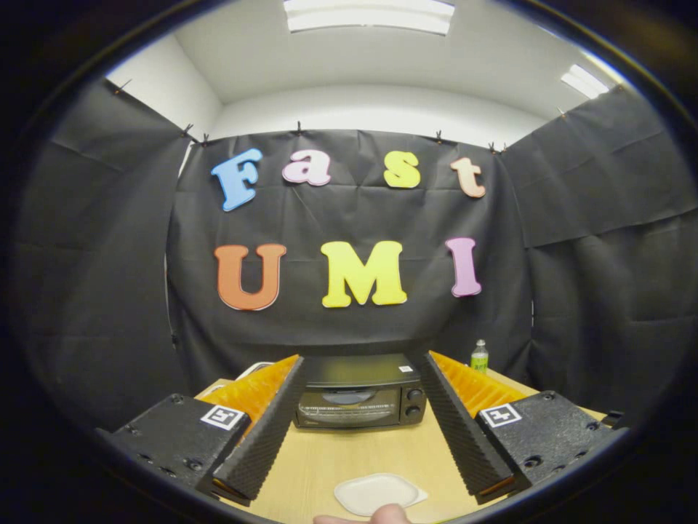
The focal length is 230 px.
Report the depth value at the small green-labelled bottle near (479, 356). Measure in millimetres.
Estimated at 624 mm.
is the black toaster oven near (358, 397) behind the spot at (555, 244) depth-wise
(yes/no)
no
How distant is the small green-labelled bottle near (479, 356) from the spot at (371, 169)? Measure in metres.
Close to 1.042 m.
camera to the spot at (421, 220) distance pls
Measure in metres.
I'd say 1.048 m.
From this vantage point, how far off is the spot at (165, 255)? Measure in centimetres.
79.0 cm, roughly.
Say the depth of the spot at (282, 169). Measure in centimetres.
Looks like 101.9 cm.
